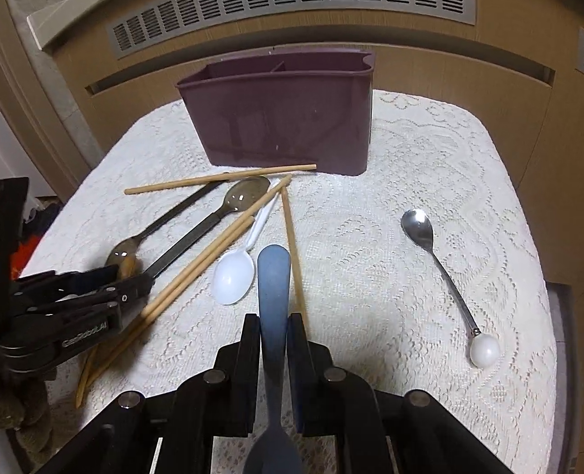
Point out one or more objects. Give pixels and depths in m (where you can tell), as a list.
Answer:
- purple divided utensil holder (287, 119): 0.234 m
- white lace cloth (409, 168)
- blue spoon (273, 286)

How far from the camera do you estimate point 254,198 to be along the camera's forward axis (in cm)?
25.9

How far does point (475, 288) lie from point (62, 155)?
75.7cm

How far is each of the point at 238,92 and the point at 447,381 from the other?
0.275 meters

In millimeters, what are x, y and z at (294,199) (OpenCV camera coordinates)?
(3, -34, 253)

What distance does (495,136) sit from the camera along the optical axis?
0.344 metres

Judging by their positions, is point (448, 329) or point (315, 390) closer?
point (315, 390)

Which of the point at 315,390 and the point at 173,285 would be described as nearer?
the point at 315,390

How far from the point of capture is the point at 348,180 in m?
0.260

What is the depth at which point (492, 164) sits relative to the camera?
25.3cm

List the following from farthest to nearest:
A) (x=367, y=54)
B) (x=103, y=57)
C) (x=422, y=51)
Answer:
1. (x=103, y=57)
2. (x=422, y=51)
3. (x=367, y=54)

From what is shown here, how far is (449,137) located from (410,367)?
0.903 ft

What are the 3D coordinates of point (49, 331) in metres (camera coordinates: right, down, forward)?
(-0.125, 0.048, 0.098)

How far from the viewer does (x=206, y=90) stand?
0.227 meters

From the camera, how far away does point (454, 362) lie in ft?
0.475

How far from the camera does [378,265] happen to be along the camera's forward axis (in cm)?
19.9

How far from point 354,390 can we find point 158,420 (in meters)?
0.055

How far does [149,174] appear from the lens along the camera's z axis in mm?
323
